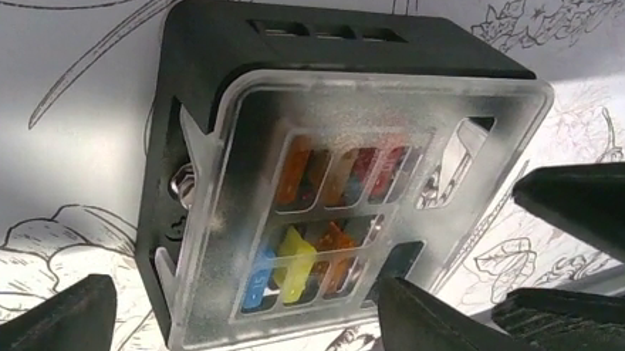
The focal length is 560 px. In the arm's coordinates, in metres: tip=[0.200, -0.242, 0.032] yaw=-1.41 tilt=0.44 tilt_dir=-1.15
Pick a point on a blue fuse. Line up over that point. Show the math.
Blue fuse: pixel (256, 289)
Going straight down, the gripper lands at: (228, 286)
Offset right in the picture ≈ 0.004 m
Offset up in the picture ≈ 0.006 m
Picture right, in the arm's axes = (cos(yaw), sin(yaw)) = (cos(-1.41), sin(-1.41)) = (0.160, -0.987)
Picture up, in the arm's axes = (-sin(yaw), cos(yaw)) = (0.987, 0.160)
Move = offset right × picture right + offset up × picture up = 0.004 × (0.160, -0.987) + 0.006 × (0.987, 0.160) = (0.007, -0.003) m
Goal = tip + move = (0.200, -0.242) + (0.007, -0.003) = (0.207, -0.245) m
Length of the move = √(0.007² + (-0.003)²) = 0.008 m
Already lined up (within 0.02 m)? 0.008 < 0.02, so yes
